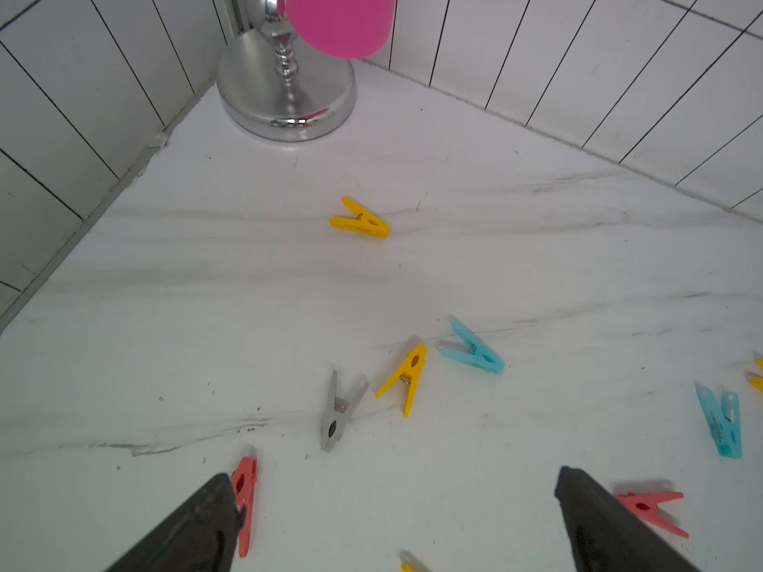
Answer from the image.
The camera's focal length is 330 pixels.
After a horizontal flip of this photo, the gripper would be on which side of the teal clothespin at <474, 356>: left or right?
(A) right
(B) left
A
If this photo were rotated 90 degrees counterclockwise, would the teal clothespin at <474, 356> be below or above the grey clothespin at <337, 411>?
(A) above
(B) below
A
